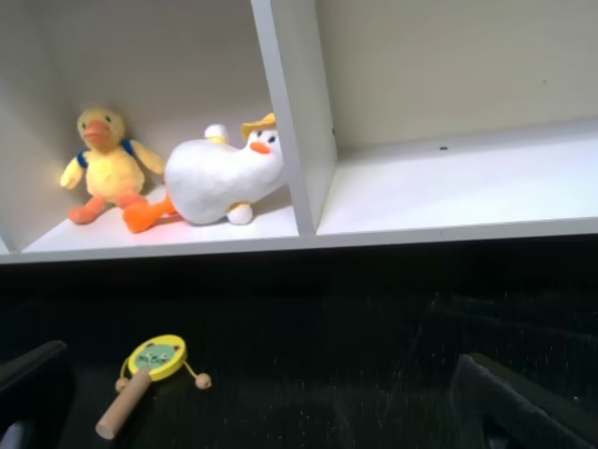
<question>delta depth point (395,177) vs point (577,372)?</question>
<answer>Roughly 12.1 cm farther from the camera.</answer>
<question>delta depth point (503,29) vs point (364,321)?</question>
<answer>Roughly 6.6 cm farther from the camera.</answer>
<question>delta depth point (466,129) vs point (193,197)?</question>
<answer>Roughly 11.3 cm farther from the camera.</answer>
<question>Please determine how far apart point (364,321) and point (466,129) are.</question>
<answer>About 25.3 cm apart.</answer>
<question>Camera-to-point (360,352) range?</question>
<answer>About 31.6 cm.</answer>
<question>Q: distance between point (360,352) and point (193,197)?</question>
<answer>Around 18.7 cm.</answer>
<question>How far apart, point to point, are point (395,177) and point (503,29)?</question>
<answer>18.1 cm</answer>
